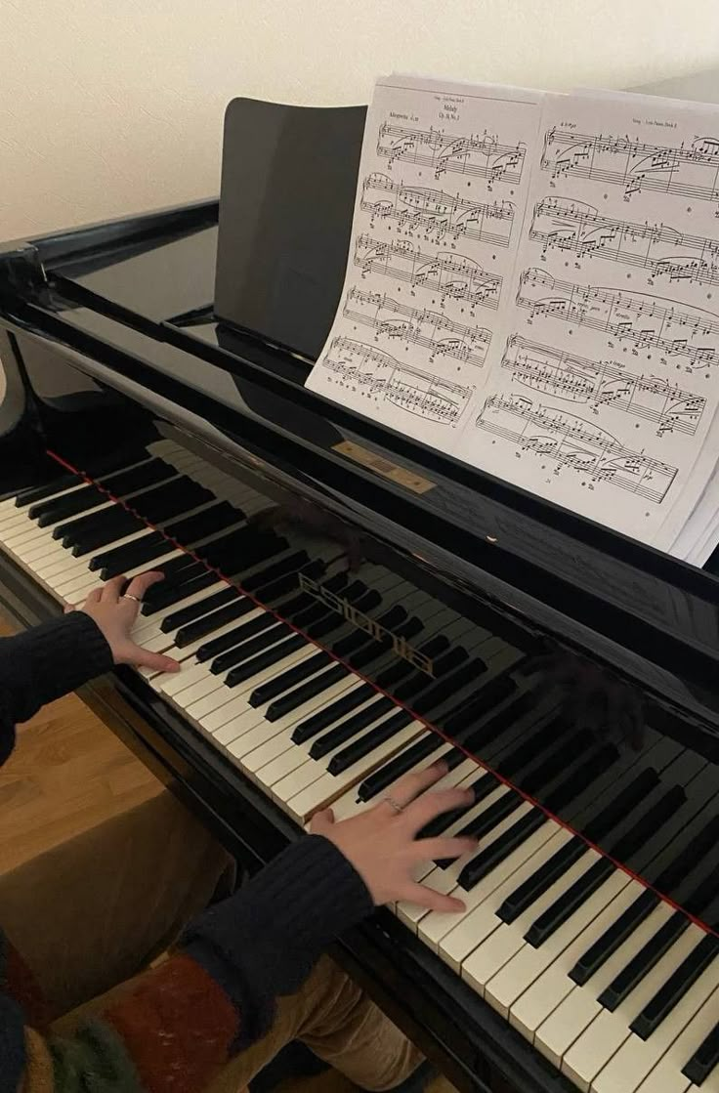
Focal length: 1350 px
Looking through the camera, the open sheet music page @ (432, 254) is about 104.4cm away.
From the lens, the white piano key @ (564, 962) is about 91.6cm away.
